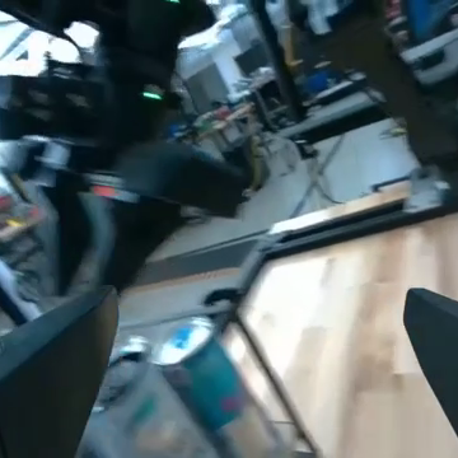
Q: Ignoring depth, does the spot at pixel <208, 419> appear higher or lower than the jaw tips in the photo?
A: lower
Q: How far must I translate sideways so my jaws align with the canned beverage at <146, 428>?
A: left 2.4 inches
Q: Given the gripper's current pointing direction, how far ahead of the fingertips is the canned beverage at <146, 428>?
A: 4.3 inches
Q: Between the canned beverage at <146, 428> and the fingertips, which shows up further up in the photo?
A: the fingertips
